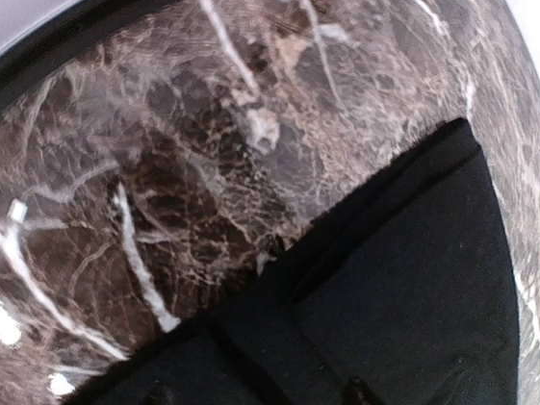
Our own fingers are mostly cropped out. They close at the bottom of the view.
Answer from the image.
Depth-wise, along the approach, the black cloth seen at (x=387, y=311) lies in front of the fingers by 5.2 centimetres.
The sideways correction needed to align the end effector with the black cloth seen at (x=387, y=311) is 6.2 centimetres to the right.
